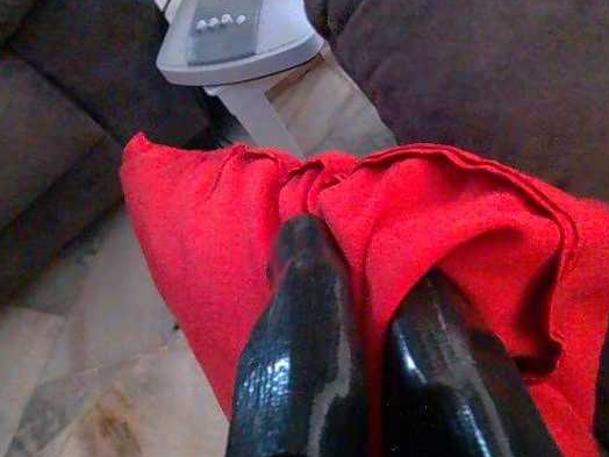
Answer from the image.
Estimate how far from the lens the point at x=341, y=218 is. -> 0.083 m.
How far away from the viewer does the point at x=365, y=326 sit? -> 0.067 m.
Is it the point at x=143, y=88 or the point at x=510, y=106 that's closer to the camera? -> The point at x=510, y=106.
Depth to the point at x=389, y=237, please. -> 0.073 m.
What's the camera's distance to the point at x=0, y=395? -> 0.933 m.
Can you measure the point at x=532, y=97 to the point at x=510, y=106? -> 0.009 m.
